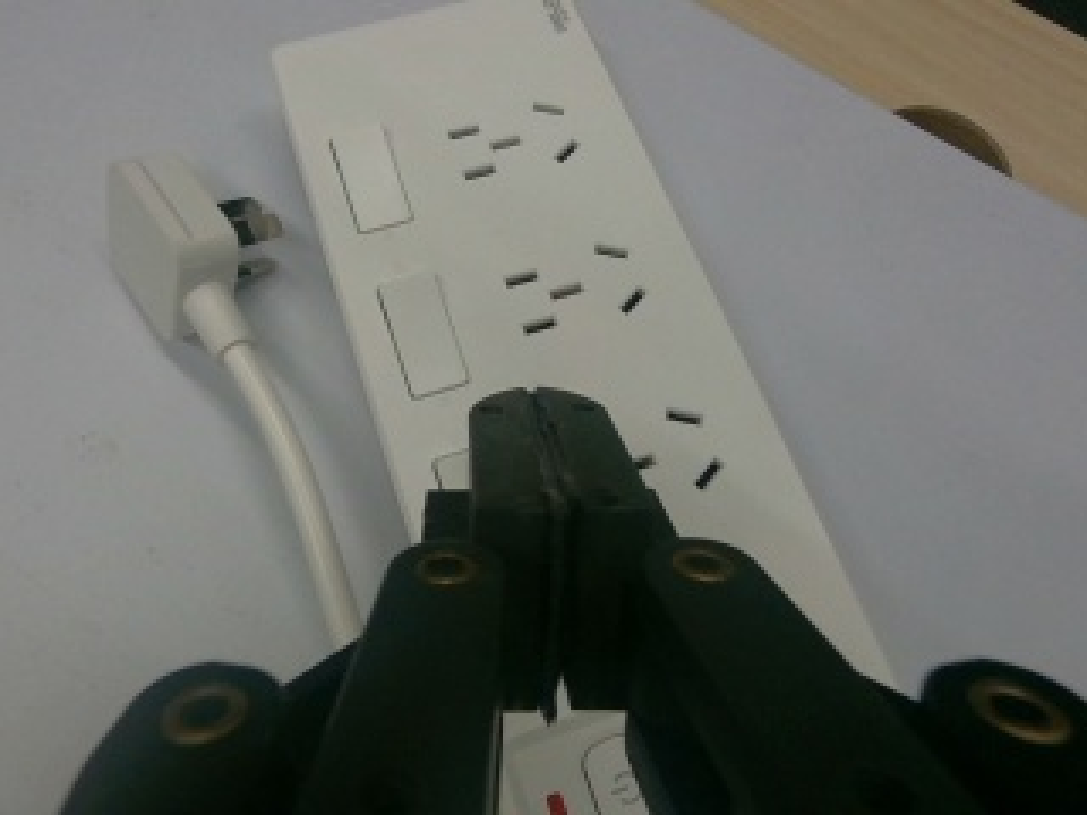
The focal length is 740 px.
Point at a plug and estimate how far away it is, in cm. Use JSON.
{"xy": [181, 232], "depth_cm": 16.6}
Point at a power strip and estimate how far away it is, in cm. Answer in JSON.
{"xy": [521, 280], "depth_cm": 17.5}
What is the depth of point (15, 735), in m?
0.165
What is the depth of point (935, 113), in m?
0.235
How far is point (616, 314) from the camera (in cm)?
17.1
